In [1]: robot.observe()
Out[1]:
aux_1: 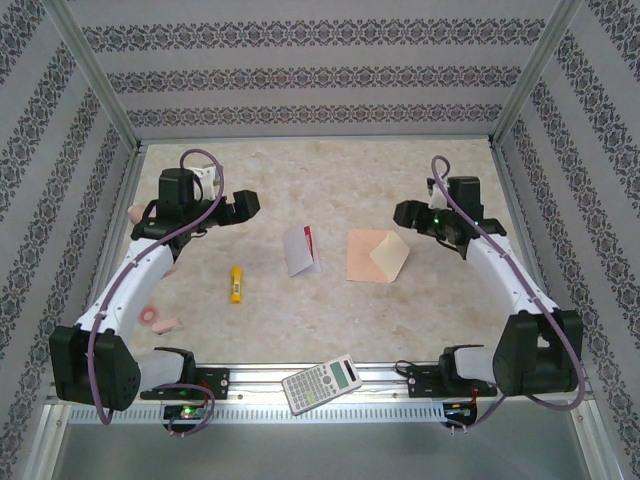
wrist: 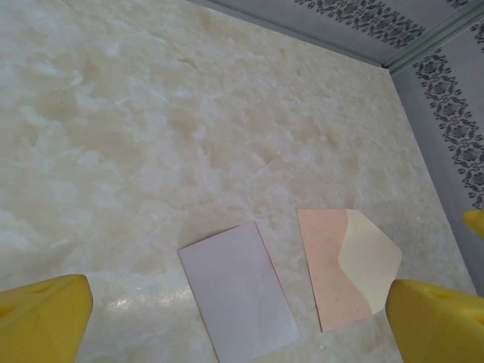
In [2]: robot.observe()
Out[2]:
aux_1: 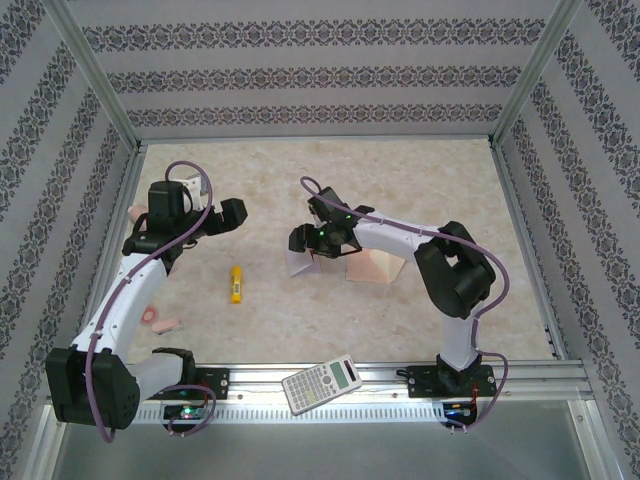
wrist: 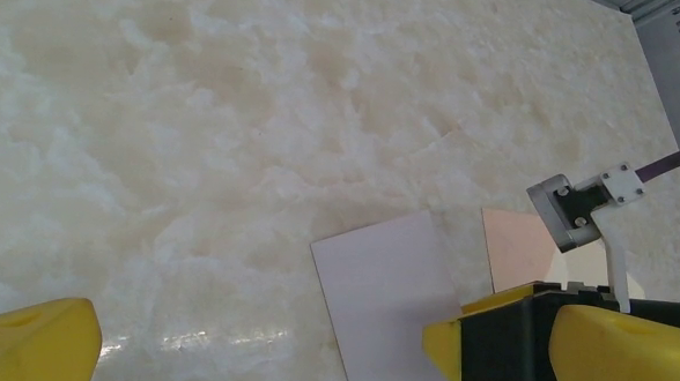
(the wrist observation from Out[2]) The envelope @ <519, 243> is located 0.389 metres from the end effector's fingertips.
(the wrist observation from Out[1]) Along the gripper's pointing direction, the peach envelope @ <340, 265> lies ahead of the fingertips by 0.267 metres.
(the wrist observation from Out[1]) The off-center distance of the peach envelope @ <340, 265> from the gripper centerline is 0.148 metres to the right.
